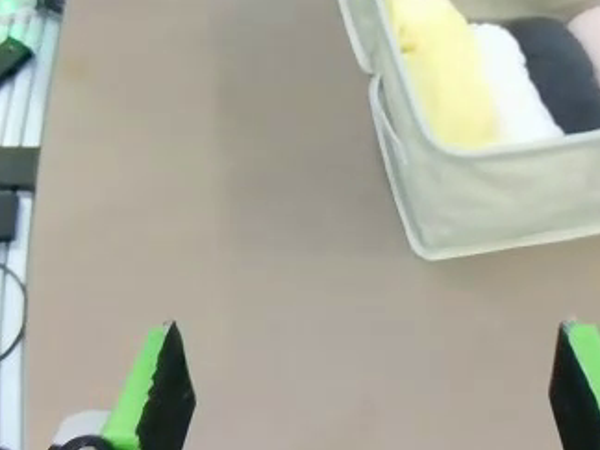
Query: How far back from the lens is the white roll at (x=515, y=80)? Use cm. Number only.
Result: 56.9
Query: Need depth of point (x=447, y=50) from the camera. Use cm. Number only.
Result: 55.1
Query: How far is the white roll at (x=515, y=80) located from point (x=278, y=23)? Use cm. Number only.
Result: 28.8
